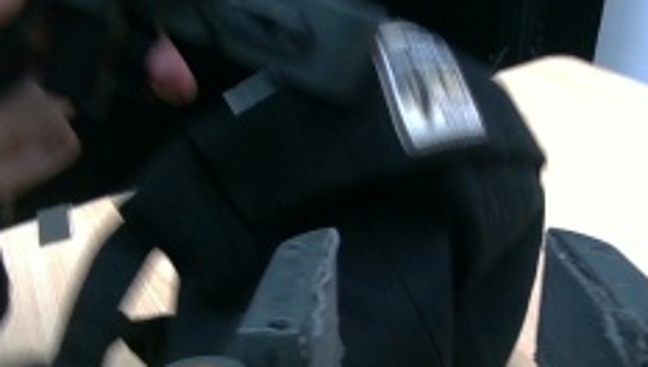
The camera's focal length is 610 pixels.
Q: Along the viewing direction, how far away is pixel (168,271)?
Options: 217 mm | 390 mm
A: 390 mm
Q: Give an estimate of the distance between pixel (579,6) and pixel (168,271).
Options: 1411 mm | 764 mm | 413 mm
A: 1411 mm
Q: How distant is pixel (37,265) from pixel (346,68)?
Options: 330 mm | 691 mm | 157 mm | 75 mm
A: 330 mm
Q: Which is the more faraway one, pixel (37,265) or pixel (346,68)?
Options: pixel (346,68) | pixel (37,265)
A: pixel (37,265)
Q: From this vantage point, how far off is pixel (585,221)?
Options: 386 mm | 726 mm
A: 386 mm
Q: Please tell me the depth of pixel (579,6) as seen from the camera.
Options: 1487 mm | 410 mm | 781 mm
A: 1487 mm
